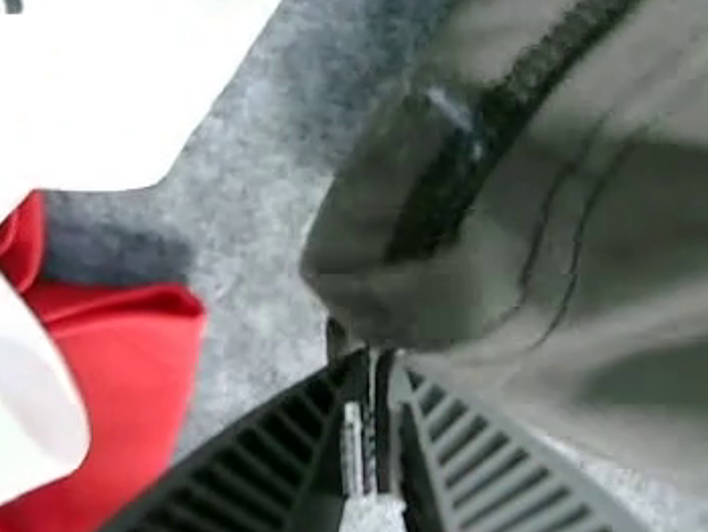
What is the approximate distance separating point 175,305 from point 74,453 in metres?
0.03

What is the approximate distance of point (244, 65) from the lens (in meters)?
0.16

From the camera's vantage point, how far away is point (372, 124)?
6.26 inches

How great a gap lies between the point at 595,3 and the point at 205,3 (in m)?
0.06

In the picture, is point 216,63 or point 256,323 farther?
point 256,323

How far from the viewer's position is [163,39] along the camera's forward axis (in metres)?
0.14

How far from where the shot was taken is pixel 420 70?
0.15 meters

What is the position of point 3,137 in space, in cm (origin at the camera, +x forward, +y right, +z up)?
(14.7, -5.4, 2.0)

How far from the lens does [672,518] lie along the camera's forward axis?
8.22 inches

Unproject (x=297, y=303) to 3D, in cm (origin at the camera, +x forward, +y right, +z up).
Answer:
(18.5, -1.1, -0.8)

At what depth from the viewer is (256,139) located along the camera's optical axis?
0.17 metres

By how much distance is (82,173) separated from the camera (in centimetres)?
15.7

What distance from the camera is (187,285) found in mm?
186

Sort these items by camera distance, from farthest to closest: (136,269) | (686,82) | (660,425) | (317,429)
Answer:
(136,269), (660,425), (686,82), (317,429)

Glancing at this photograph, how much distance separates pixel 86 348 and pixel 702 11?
0.13 m

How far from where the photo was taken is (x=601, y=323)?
0.16 meters

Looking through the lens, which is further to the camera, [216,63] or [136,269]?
[136,269]

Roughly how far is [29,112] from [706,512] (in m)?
0.17

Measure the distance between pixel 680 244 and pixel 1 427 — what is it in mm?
121

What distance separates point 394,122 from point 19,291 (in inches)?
2.91

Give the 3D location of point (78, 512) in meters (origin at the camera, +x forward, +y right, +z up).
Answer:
(0.218, -0.063, -0.057)

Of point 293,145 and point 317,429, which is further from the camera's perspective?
point 293,145

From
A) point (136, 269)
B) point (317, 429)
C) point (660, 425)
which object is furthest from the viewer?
point (136, 269)
